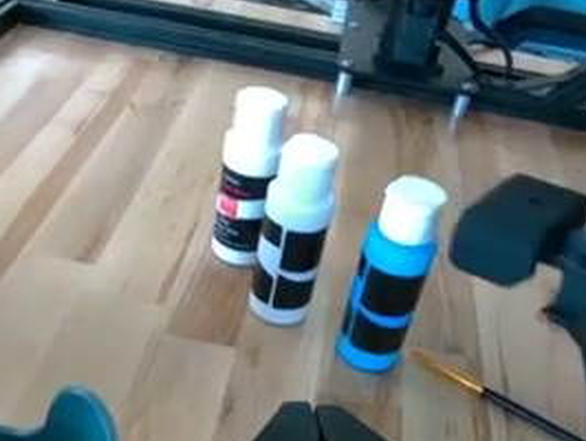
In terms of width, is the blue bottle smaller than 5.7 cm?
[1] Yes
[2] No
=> 1
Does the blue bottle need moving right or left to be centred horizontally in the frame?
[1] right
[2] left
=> 2
